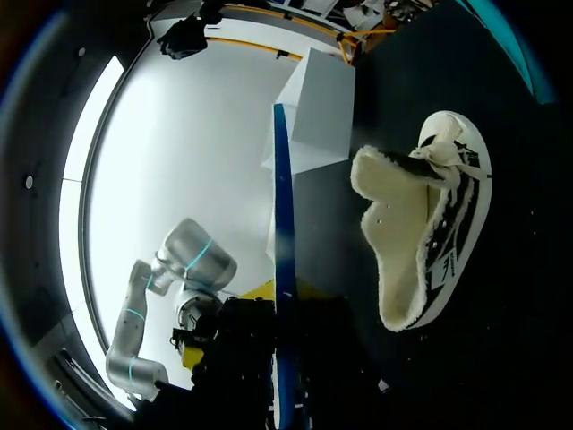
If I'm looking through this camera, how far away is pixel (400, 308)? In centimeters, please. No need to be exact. 18 cm
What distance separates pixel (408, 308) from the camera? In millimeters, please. 173 mm
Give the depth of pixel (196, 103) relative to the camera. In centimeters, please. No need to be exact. 131 cm
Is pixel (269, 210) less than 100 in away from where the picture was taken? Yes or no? Yes
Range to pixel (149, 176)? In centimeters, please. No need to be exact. 124 cm
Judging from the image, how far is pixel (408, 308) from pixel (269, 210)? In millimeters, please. 1436 mm
